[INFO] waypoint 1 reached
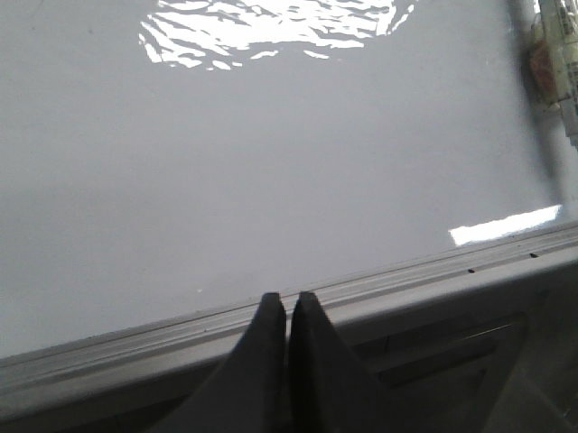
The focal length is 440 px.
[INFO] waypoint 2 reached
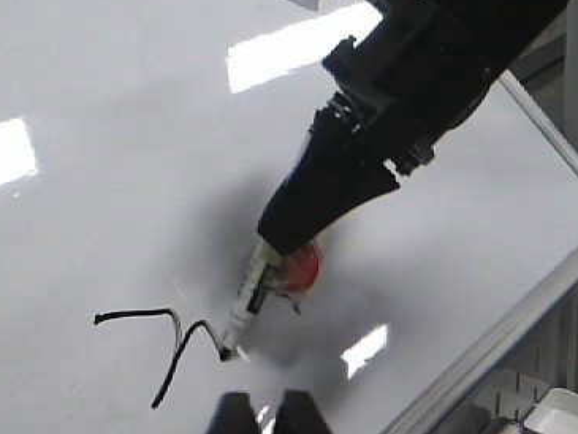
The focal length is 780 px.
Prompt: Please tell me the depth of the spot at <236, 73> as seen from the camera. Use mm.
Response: Approximately 524 millimeters

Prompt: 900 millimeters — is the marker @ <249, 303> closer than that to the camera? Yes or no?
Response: Yes

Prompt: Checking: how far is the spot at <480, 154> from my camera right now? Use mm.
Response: Approximately 634 millimeters

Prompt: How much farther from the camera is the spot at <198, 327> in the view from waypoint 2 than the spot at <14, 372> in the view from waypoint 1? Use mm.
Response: 264 millimeters

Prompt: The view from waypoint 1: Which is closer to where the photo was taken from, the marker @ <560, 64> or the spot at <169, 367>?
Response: The spot at <169, 367>

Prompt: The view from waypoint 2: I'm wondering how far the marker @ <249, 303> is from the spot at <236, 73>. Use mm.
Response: Approximately 185 millimeters

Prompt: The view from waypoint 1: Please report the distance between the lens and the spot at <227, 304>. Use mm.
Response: Approximately 174 millimeters

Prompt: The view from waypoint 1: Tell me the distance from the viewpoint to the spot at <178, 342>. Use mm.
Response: Approximately 169 millimeters

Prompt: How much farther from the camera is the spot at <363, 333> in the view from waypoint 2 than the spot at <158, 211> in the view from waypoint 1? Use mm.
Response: 308 millimeters

